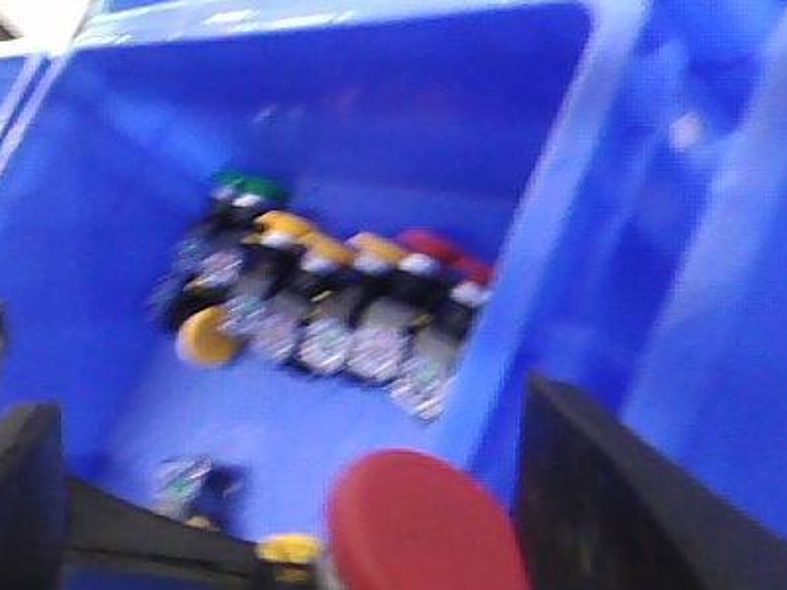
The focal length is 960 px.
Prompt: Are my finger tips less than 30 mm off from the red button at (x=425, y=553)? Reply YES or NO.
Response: NO

